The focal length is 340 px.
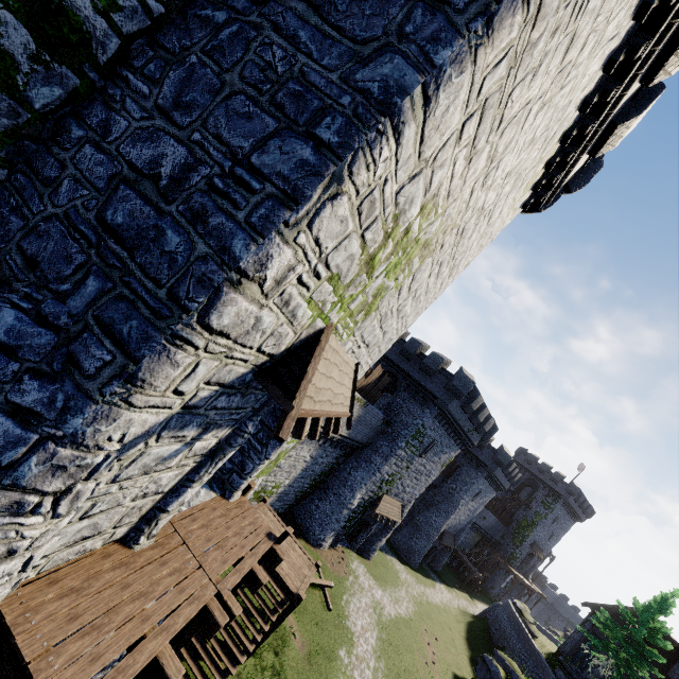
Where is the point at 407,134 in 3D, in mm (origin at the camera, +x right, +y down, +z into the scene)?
(715, -2145, 3547)

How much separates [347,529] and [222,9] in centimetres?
3076

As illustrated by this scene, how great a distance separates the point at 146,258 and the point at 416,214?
3.84m

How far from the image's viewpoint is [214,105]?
3543 mm

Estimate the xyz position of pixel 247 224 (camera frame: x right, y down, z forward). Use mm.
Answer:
(-865, -1085, 3199)

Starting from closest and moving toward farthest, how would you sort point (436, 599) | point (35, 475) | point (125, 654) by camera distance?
point (35, 475) → point (125, 654) → point (436, 599)

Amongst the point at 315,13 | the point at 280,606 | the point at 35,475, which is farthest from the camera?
the point at 280,606

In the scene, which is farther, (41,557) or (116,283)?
(41,557)

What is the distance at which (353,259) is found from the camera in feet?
15.5

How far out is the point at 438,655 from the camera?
26.7 metres

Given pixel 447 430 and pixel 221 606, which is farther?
pixel 447 430

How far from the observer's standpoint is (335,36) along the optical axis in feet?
11.4

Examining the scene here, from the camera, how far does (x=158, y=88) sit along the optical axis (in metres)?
3.73

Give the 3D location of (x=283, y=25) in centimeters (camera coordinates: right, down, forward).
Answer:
(-60, -335, 363)

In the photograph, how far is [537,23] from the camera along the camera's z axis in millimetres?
3924

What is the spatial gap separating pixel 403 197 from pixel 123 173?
10.7ft

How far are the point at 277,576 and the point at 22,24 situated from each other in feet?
52.8

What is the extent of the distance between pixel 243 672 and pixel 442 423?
20.2 meters

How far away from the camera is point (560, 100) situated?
665 centimetres

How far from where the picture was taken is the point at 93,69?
3746mm

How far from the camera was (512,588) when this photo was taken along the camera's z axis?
58.7 metres

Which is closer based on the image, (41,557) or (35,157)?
(35,157)

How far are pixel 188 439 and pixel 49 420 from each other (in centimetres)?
199
